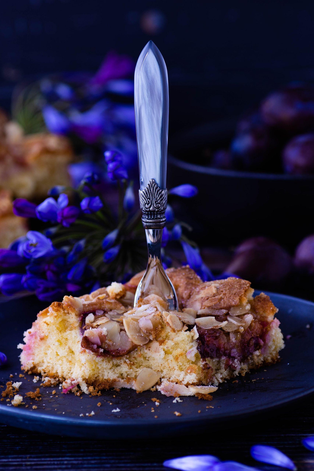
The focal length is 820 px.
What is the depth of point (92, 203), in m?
0.448
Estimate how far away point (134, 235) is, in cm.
48.6
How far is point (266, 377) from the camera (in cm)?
38.2
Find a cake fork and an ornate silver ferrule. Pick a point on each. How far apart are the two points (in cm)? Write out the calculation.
Cake fork: pixel (153, 165), depth ~ 39.3 cm
Ornate silver ferrule: pixel (153, 206), depth ~ 39.6 cm
Gap across the image ~ 1.9 cm
Depth gap = 39.6 - 39.3 = 0.3 cm
Total distance = sqrt(gap across the image**2 + depth gap**2) = sqrt(1.9**2 + 0.3**2) = 1.9 cm
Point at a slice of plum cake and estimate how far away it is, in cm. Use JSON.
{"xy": [154, 338], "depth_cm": 39.1}
